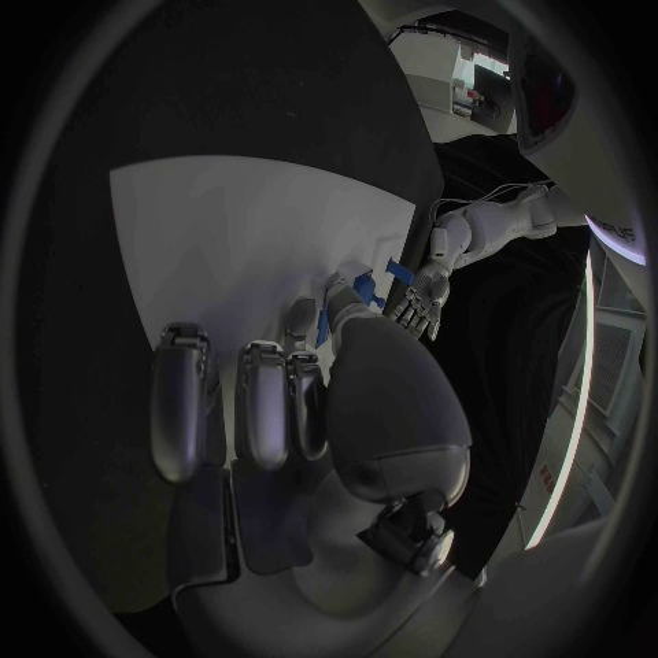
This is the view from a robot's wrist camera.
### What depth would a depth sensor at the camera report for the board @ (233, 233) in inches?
Looks like 3.1 in.

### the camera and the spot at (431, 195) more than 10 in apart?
Yes

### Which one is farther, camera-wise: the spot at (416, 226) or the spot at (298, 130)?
The spot at (416, 226) sits farther back.

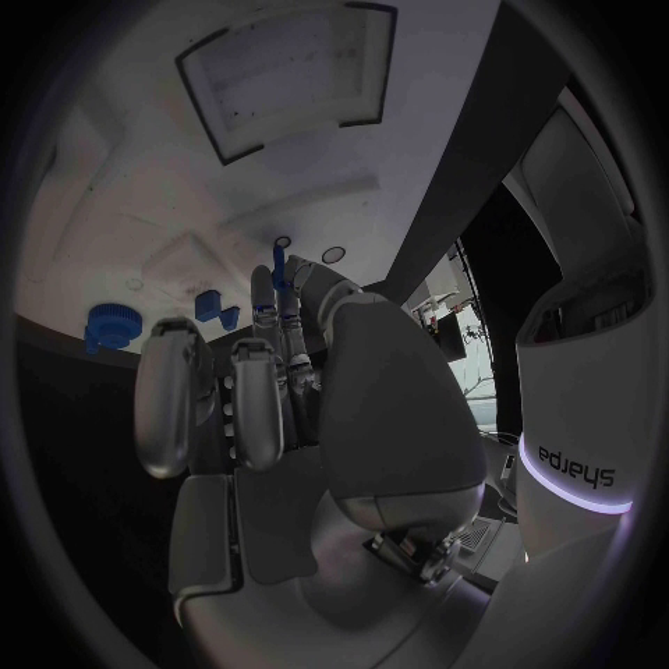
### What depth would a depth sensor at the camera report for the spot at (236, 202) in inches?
Looks like 3.7 in.

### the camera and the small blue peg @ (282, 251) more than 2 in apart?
Yes

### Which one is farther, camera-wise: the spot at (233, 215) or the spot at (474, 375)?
The spot at (474, 375) sits farther back.

